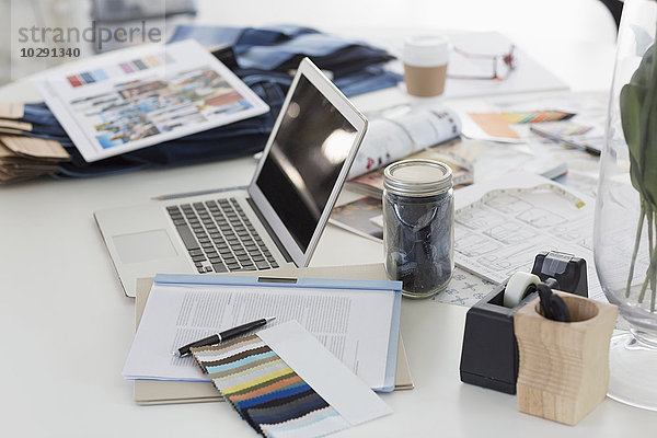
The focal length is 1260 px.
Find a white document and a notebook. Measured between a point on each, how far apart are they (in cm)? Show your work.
White document: pixel (243, 304), depth ≈ 150.7 cm
Notebook: pixel (256, 207), depth ≈ 179.9 cm
Offset in the image plane ≈ 11.9 cm
Depth offset = 179.9 − 150.7 = 29.2 cm
Distance = √(offset in the image plane² + depth offset²) = √(11.9² + 29.2²) = 31.5 cm
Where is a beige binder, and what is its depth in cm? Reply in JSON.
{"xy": [207, 389], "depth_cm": 139.1}
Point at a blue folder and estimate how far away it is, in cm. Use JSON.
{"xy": [310, 285], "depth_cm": 152.7}
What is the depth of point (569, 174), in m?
1.863
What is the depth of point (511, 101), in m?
2.174
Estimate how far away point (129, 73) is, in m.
2.186
